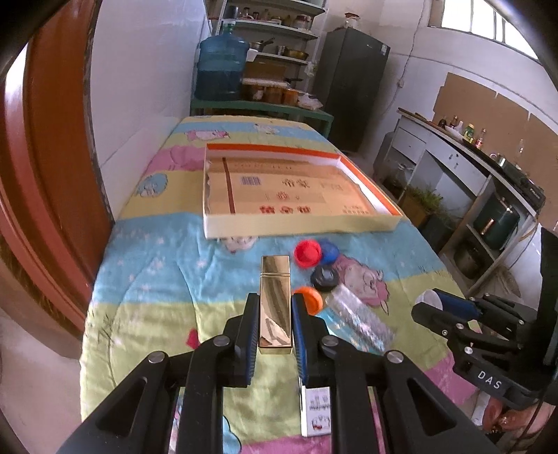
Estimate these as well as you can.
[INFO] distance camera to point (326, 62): 1538 mm
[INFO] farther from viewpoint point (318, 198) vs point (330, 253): point (318, 198)
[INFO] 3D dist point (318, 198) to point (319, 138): 430 mm
